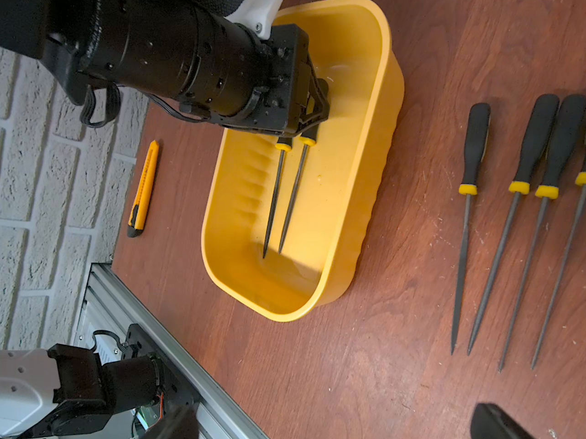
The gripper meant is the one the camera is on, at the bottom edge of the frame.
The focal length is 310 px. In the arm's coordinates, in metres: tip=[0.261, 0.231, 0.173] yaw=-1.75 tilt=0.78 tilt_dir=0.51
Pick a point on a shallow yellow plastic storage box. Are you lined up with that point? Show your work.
Shallow yellow plastic storage box: pixel (282, 284)
Where the gripper would land if it went straight down: (454, 344)
Offset right in the picture ~ -0.169 m
Offset up in the picture ~ 0.043 m
Picture right, in the arm's axes = (cos(yaw), sin(yaw)) = (cos(-1.75), sin(-1.75)) = (-0.178, -0.984)
Picture up, in the arm's axes = (-sin(yaw), cos(yaw)) = (0.984, -0.178)
Move = offset right * picture right + offset up * picture up = -0.169 * (-0.178, -0.984) + 0.043 * (0.984, -0.178) = (0.072, 0.159) m
New position = tip + move = (0.261, 0.231) + (0.072, 0.159) = (0.333, 0.390) m
Length of the move = sqrt(0.072**2 + 0.159**2) = 0.175 m
Lined up (within 0.02 m)? 0.175 >= 0.02, so no
